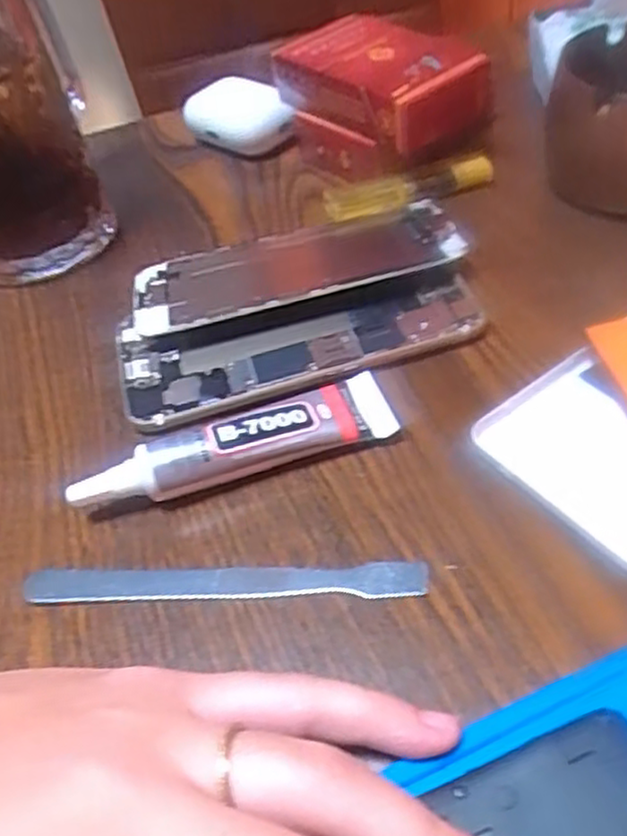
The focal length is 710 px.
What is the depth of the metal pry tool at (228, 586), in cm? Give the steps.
Edge pixels: (24, 586), (429, 581)
True size parallel to the image plane ≈ 12.0 cm
Size in pixels = sqrt((429 - 24)^2 + (586 - 581)^2) = 405 px
Distance = focal length * true size / size in pixels = 710 * 12.0 / 405 = 21.0 cm
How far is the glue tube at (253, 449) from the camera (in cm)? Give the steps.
Edge pixels: (64, 494), (387, 403)
True size parallel to the image plane ≈ 11.1 cm
Size in pixels = sqrt((387 - 64)^2 + (494 - 403)^2) = 336 px
Distance = focal length * true size / size in pixels = 710 * 11.1 / 336 = 23.5 cm
